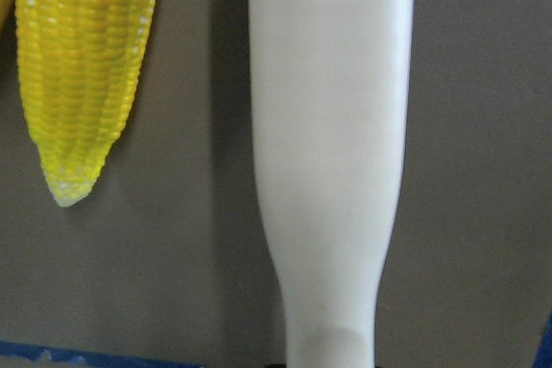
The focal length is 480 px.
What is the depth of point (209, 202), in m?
0.24
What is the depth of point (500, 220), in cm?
23.2
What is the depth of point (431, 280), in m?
0.24
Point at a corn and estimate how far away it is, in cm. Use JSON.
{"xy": [90, 22], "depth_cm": 17.4}
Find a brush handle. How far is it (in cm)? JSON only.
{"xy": [332, 94], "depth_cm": 11.6}
